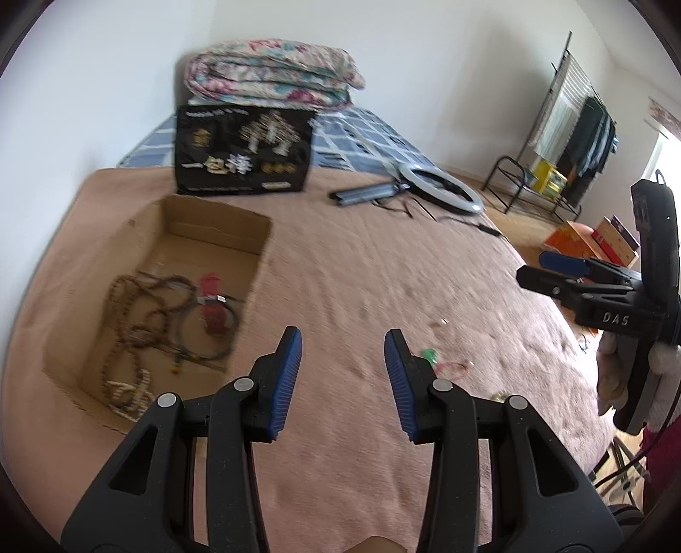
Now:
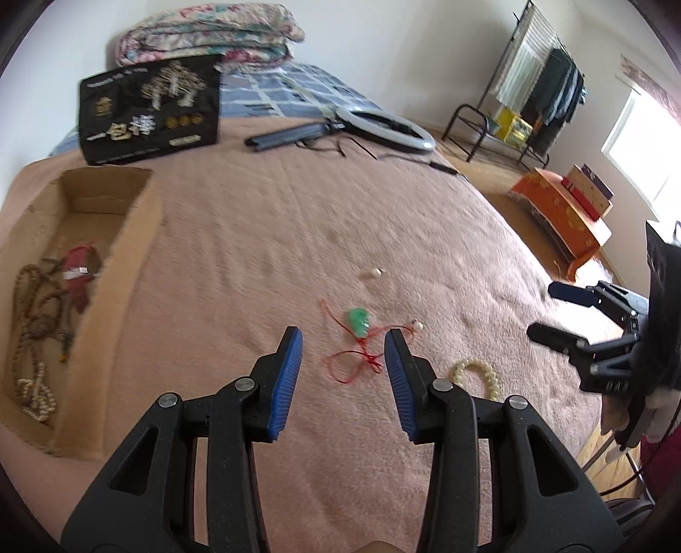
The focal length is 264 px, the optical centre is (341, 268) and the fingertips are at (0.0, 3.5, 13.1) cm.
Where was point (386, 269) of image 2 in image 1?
[448, 319]
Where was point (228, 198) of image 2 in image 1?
[325, 248]
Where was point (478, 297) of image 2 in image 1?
[512, 345]
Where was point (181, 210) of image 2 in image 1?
[284, 253]
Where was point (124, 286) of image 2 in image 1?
[247, 316]
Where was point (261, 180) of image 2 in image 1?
[349, 235]
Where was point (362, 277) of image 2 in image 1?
[431, 325]
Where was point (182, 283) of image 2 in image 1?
[294, 318]
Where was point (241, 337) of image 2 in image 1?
[347, 364]
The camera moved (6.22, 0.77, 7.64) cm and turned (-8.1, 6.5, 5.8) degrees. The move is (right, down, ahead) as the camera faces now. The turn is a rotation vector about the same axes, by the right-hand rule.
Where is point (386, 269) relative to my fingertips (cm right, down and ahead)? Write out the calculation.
Match in image 1: (448, 319)
Lens distortion: too large to triangulate
Depth ≈ 27.5 cm
Right of the camera = (x − centre x) × depth ÷ focal length = (386 − 341) × 27.5 ÷ 264 = 4.7 cm
Down from the camera = (y − centre y) × depth ÷ focal length = (269 − 268) × 27.5 ÷ 264 = 0.1 cm
From the fingertips = (right, down, depth) − fingertips = (4.7, 0.1, 27.5) − (0.0, 3.5, 13.1) = (4.7, -3.4, 14.4) cm
If I closed now, would that point be between the fingertips? no
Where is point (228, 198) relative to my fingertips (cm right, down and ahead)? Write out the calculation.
Match in image 1: (325, 248)
Lens distortion: too large to triangulate
Depth ≈ 28.2 cm
Right of the camera ≈ -13.3 cm
Down from the camera ≈ -8.3 cm
From the fingertips = (right, down, depth) − fingertips = (-13.3, -8.3, 28.2) − (0.0, 3.5, 13.1) = (-13.3, -11.8, 15.1) cm
If I closed now, would that point be between the fingertips? no
